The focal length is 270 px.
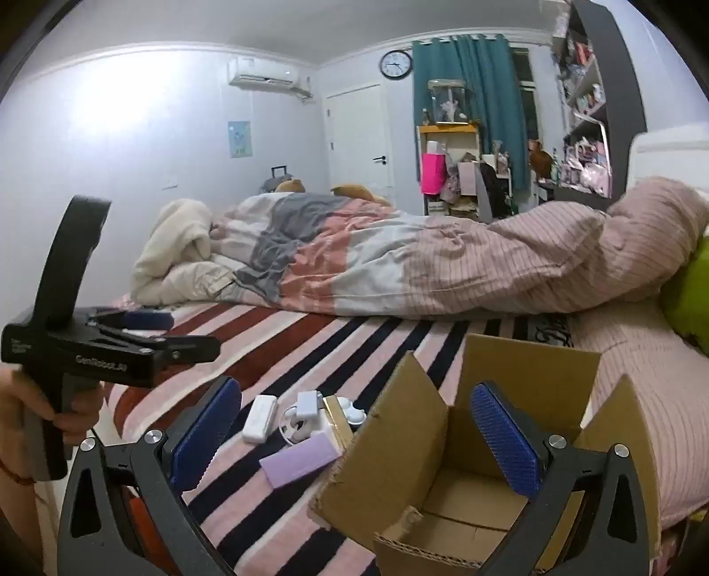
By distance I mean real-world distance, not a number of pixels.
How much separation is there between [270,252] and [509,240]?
61.2 cm

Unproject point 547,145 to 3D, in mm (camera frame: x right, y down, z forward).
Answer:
(1925, -1548, 1857)

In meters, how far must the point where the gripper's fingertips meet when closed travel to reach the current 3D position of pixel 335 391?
0.292

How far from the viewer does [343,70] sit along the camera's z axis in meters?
2.550

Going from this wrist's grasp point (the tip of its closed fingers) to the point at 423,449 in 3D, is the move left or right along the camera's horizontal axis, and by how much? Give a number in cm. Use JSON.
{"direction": "right", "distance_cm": 5.3}

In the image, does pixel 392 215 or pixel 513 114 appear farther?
pixel 513 114

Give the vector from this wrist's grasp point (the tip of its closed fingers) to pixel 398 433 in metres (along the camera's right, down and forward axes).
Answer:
(0.029, 0.052, 0.037)

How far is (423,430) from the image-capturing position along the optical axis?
18.8 centimetres

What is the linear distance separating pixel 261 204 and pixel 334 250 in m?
0.366

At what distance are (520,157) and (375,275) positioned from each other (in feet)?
8.128

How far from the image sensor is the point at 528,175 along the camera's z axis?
81.45 inches

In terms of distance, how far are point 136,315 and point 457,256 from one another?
52.8 cm

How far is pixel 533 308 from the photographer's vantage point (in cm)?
45.9

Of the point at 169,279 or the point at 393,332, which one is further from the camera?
the point at 169,279

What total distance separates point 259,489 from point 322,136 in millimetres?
3758

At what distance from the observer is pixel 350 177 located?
3.249 m

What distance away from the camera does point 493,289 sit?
435mm

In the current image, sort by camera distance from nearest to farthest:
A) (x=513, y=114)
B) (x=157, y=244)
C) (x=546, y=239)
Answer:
(x=546, y=239)
(x=157, y=244)
(x=513, y=114)

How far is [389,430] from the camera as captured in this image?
0.531ft

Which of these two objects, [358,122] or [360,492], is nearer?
[360,492]

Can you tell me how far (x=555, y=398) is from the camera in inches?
6.90

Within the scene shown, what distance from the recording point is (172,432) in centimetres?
6.8

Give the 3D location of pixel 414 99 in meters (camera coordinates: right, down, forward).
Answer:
(0.638, -2.147, 2.249)

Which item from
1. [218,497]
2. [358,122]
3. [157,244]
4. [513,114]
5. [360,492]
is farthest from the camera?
[358,122]

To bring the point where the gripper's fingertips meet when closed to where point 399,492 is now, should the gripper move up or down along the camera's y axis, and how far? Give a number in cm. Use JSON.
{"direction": "down", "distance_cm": 8.9}

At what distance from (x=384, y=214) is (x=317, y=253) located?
26.0cm

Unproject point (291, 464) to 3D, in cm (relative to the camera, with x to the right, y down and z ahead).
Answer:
(-6.9, 17.8, 25.7)
